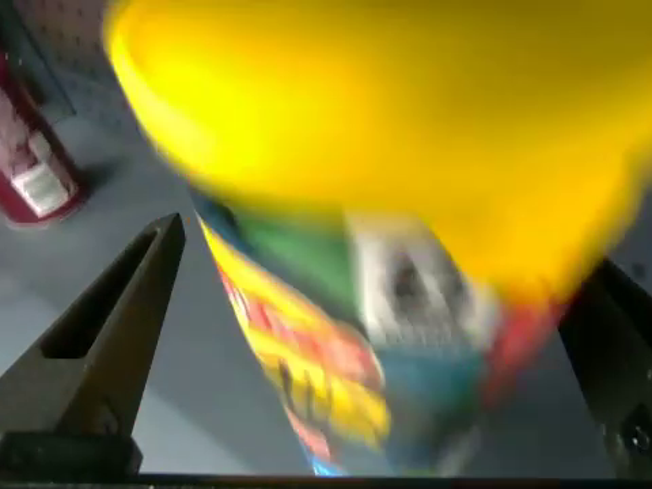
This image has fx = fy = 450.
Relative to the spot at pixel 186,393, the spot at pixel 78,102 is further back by 18.2 centimetres.
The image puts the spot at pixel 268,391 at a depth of 24.0 centimetres.
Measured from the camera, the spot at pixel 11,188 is 30.5 centimetres away.
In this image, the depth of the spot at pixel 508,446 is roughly 21.5 centimetres.
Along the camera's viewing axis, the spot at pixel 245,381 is 24.5 centimetres out.
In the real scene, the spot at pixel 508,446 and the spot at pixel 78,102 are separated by 44.9 centimetres, point to point.
